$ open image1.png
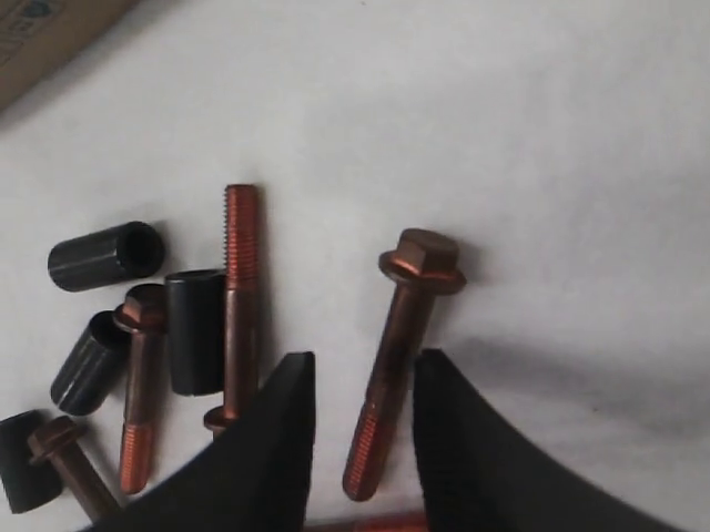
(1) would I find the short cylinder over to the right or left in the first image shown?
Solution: left
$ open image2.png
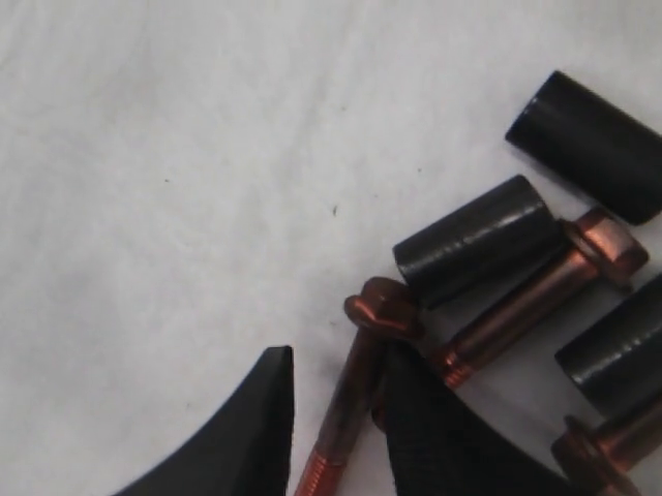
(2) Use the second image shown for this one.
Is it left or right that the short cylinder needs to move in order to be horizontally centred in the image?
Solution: left
